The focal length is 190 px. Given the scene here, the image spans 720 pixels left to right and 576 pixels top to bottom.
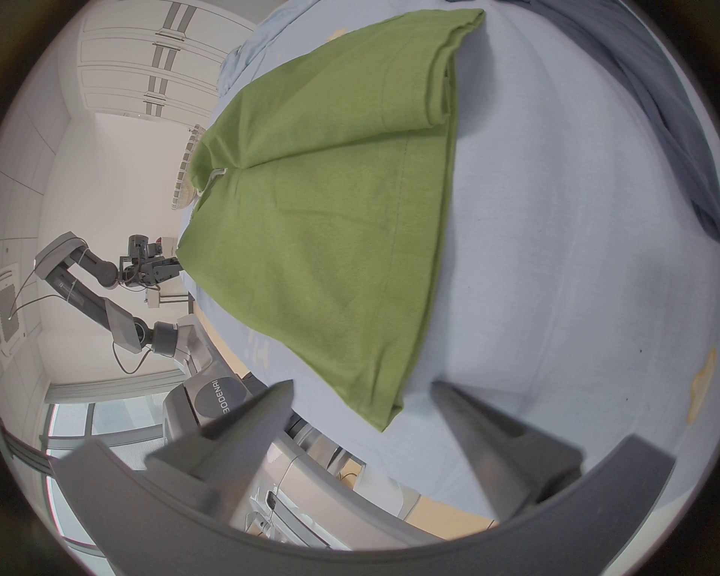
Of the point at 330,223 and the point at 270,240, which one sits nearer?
the point at 330,223

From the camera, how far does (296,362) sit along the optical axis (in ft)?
0.437

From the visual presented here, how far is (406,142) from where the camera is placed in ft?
0.262

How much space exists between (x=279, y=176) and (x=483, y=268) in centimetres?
15.5

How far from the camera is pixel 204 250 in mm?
236

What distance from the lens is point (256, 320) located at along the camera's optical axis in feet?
0.481

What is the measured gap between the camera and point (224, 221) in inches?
8.58

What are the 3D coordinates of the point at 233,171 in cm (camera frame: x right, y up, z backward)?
(-17.0, 15.7, -20.9)

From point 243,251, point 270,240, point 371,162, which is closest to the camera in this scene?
point 371,162

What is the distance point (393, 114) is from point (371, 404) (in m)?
0.149

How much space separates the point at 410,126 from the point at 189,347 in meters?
0.575

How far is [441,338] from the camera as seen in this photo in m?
0.076

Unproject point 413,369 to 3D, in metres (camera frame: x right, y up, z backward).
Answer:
(0.024, -0.037, -0.084)

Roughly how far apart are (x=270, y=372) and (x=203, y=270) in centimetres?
17.8

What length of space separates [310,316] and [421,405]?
0.081m

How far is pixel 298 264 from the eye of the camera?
126 millimetres

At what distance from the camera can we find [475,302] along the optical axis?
2.68 inches

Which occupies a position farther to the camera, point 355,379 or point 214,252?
point 214,252

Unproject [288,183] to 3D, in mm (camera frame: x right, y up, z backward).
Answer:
(-54, 79, -131)

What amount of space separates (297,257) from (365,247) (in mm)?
51

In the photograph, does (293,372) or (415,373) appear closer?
(415,373)

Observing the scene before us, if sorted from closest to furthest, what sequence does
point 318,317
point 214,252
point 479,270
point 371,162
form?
1. point 479,270
2. point 371,162
3. point 318,317
4. point 214,252

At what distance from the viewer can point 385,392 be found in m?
0.090
